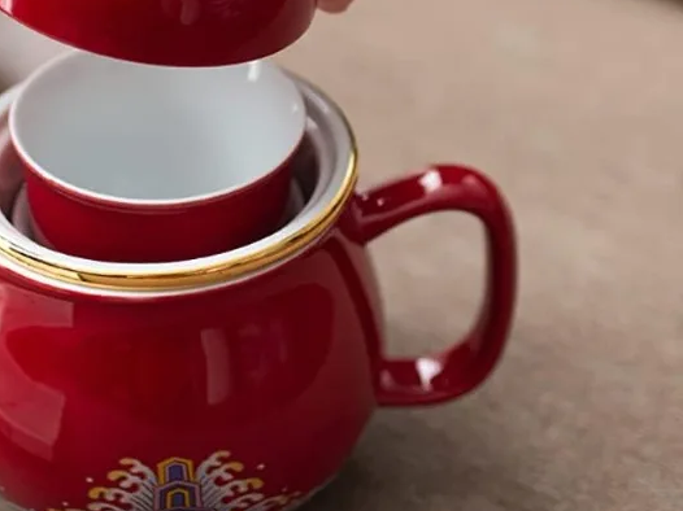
> Sanity check: how long is the red teacup seen at 155,157 really (cm)? No need to be exact.
6
> What's the range from the camera to the red teacup seen at 155,157 (cm)? No need to be exact.
52
